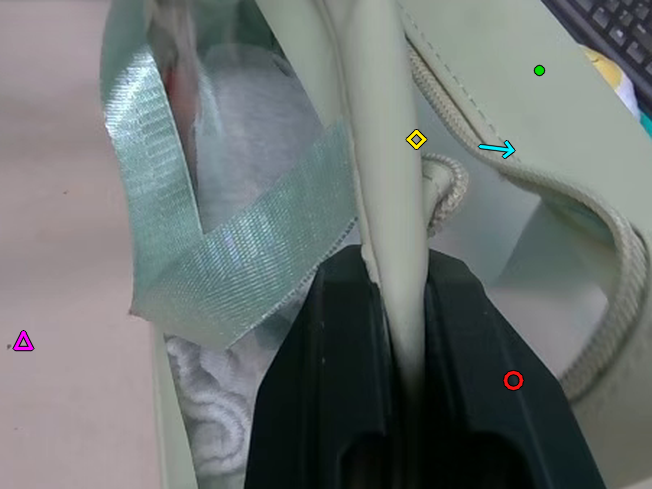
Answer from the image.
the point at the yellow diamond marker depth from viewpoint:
8.6 centimetres
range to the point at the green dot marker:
10.6 centimetres
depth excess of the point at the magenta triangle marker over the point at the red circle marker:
15.7 centimetres
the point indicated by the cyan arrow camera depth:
9.2 centimetres
